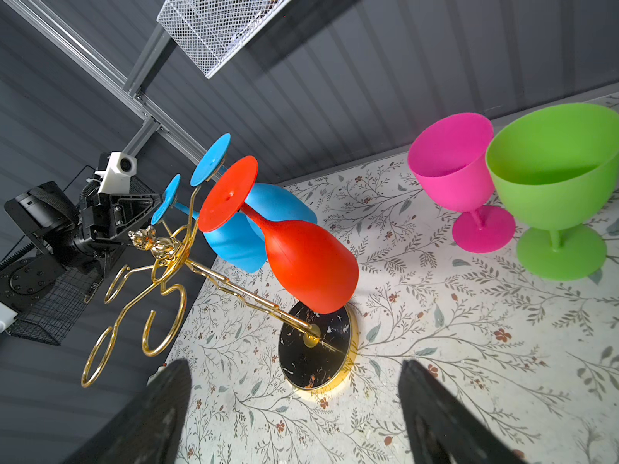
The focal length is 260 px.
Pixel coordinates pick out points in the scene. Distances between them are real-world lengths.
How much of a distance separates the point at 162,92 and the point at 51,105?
26.4 cm

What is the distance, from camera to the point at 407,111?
1.763 feet

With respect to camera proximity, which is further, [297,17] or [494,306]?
[297,17]

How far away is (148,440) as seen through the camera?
7.0cm

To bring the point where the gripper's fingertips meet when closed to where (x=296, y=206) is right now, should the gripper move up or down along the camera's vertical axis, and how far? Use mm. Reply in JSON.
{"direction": "up", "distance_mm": 82}

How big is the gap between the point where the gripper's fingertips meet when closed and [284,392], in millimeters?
414

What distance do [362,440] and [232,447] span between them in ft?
0.826

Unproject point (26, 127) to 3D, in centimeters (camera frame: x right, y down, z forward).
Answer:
(-68.0, -23.6, 57.9)

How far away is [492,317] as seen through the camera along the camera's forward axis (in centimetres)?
32.9

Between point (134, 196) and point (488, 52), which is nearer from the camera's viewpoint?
point (134, 196)

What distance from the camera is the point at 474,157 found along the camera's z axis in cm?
32.2

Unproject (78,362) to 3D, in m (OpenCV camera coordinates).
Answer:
(-0.588, 0.312, 0.635)

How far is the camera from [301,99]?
0.591 m

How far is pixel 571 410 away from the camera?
0.849ft

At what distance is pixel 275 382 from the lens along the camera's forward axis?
0.471 meters

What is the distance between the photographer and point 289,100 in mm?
604

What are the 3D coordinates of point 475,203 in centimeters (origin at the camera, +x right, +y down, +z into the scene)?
(18.8, -3.0, 30.6)

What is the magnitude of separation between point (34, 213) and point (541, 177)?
25.29 inches

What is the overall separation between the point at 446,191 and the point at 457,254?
141mm

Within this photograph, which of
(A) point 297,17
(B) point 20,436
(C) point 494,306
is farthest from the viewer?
(B) point 20,436

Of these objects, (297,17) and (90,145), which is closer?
(297,17)

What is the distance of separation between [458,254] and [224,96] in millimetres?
622

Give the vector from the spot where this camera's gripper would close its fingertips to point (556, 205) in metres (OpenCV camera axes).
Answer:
(0.206, -0.069, 0.127)

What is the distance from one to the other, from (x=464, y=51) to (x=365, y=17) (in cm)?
16.6

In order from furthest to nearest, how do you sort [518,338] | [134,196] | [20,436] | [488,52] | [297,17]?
[20,436]
[297,17]
[488,52]
[134,196]
[518,338]

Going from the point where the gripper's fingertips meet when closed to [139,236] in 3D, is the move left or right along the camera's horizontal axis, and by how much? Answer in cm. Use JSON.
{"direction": "left", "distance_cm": 16.9}

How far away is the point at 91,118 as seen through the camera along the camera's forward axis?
67.5cm
